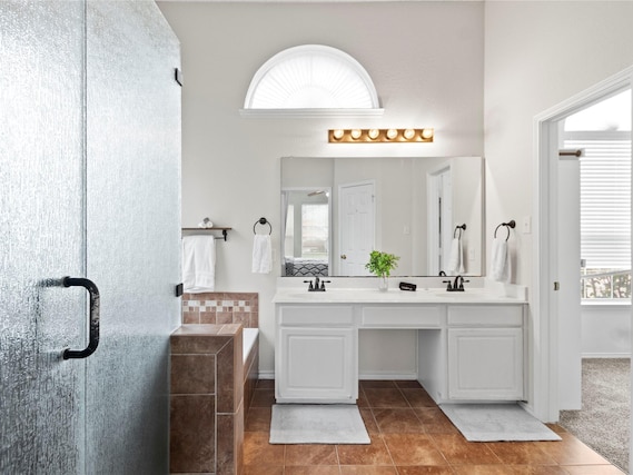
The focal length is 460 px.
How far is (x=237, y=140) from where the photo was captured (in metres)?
3.77

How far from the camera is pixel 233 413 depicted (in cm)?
168

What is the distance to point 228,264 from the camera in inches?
149

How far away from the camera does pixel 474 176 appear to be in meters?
3.79

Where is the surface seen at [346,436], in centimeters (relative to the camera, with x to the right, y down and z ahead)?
(18, 118, 273)

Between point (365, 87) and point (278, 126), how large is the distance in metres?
0.79

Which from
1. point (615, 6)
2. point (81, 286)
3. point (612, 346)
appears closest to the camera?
point (81, 286)

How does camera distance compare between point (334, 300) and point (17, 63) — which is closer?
point (17, 63)

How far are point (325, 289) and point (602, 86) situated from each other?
224cm

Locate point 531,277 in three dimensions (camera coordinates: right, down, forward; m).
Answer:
(1.41, 0.26, 3.07)

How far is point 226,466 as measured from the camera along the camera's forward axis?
167 centimetres

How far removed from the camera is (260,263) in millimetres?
3646

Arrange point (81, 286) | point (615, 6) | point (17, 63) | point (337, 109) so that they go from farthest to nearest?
point (337, 109) > point (615, 6) > point (81, 286) > point (17, 63)

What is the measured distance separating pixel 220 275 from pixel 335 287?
95 cm

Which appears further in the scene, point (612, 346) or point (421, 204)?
point (612, 346)

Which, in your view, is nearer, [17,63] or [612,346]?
[17,63]

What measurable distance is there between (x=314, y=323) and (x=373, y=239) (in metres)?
0.93

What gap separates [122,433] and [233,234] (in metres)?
2.56

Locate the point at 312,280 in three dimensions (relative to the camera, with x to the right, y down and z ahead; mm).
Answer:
(-38, 351, 3735)

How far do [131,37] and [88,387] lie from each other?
1.00 m

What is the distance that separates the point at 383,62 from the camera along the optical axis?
12.5ft

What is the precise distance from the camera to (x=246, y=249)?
3.78 meters

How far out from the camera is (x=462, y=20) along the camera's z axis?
381 cm
